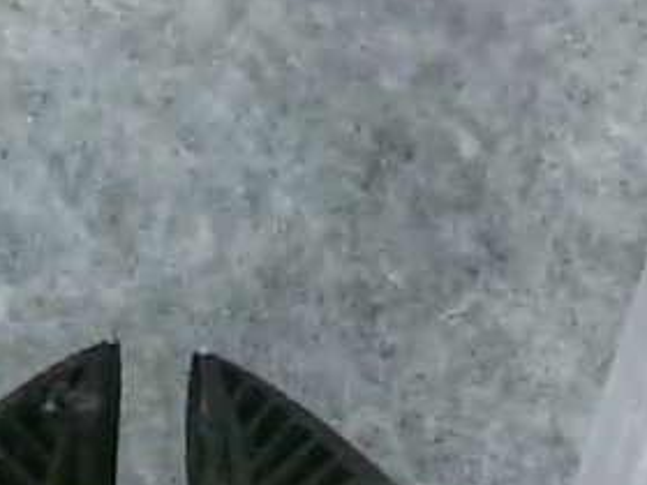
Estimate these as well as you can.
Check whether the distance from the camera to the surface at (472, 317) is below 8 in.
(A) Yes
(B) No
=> A
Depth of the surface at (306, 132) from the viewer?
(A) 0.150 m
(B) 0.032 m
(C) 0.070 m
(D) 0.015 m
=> A
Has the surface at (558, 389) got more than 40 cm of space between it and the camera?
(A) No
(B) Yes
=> A
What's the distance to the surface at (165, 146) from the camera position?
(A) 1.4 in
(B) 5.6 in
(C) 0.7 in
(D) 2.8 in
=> B
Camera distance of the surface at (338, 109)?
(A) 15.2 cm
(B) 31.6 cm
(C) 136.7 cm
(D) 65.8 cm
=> A
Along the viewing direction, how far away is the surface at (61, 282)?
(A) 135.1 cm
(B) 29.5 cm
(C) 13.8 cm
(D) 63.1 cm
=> C
